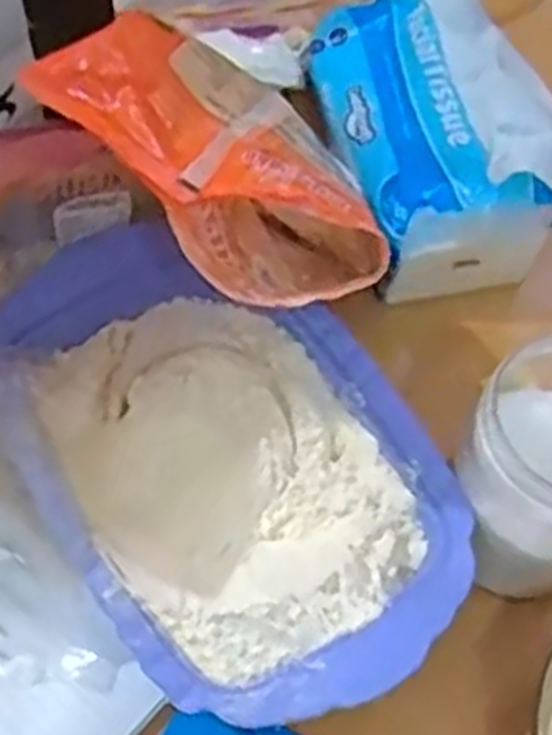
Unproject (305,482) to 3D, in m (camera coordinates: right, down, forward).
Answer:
(0.015, 0.058, 0.533)

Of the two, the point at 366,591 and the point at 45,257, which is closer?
the point at 366,591

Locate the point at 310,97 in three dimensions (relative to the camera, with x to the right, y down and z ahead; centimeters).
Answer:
(2.2, -17.8, 69.3)

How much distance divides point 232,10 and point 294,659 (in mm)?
439

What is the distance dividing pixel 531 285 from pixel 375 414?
0.745 feet

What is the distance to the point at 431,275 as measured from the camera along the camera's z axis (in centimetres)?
63.9

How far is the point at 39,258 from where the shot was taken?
55.3 centimetres

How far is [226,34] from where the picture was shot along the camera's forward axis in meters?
0.70

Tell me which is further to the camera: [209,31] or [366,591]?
[209,31]

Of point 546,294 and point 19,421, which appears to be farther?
point 546,294

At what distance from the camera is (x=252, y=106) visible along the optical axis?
502mm

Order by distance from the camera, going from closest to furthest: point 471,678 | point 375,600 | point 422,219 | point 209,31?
point 375,600, point 471,678, point 422,219, point 209,31

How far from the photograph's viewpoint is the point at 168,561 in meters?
0.51

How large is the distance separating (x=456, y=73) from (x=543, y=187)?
0.280ft

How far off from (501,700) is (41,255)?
33.0 centimetres

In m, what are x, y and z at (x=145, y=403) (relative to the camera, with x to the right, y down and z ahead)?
(-0.068, 0.018, 0.544)

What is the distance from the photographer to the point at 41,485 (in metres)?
0.49

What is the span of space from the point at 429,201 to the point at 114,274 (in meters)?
0.18

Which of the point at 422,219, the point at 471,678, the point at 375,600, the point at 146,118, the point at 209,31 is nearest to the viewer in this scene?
the point at 146,118

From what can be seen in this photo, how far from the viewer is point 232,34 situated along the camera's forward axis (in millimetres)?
700

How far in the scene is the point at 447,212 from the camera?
604 millimetres

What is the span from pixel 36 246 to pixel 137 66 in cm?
12.8

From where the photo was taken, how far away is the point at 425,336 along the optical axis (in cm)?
63.4
